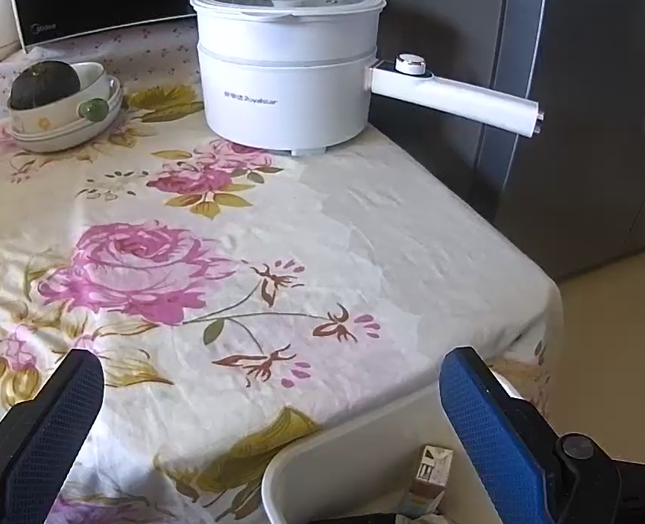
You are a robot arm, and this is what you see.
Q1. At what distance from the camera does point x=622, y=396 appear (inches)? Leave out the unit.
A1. 25

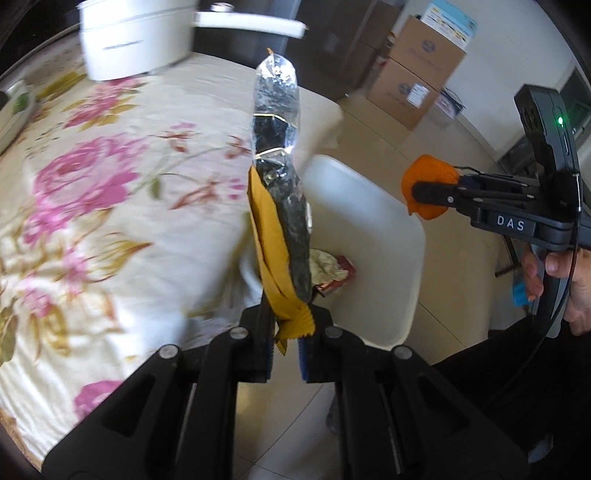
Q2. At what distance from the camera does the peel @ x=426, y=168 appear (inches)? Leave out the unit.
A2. 6

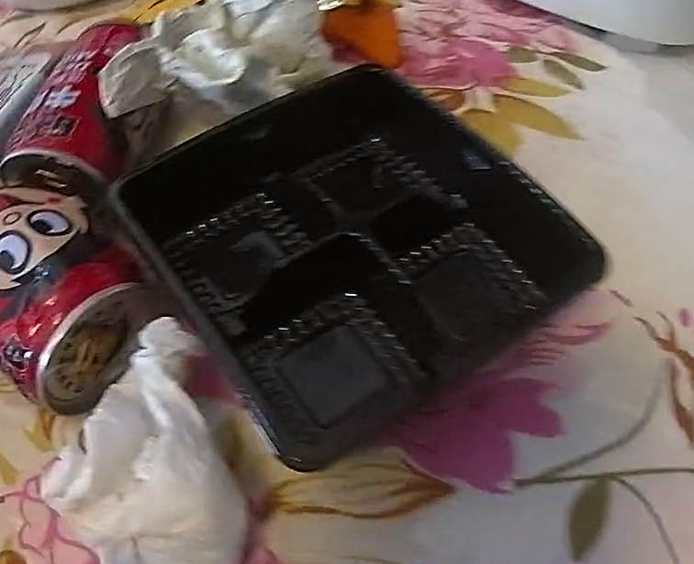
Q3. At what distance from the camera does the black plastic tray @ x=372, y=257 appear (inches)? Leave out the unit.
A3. 7

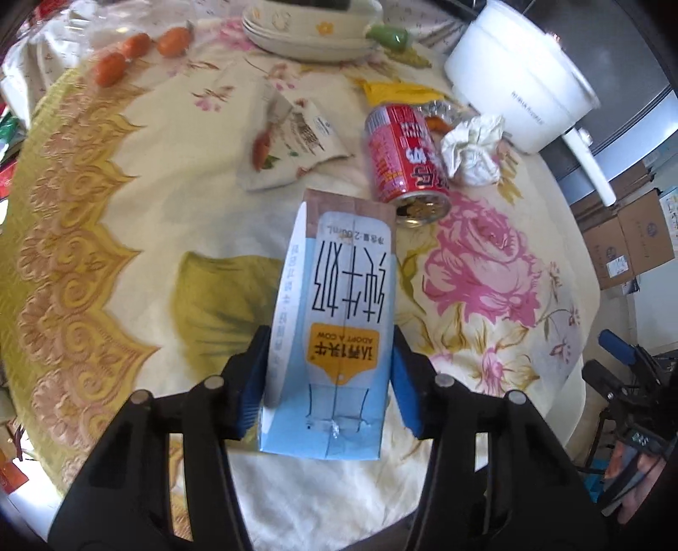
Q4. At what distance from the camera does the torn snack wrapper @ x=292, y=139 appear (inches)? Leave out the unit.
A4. 7

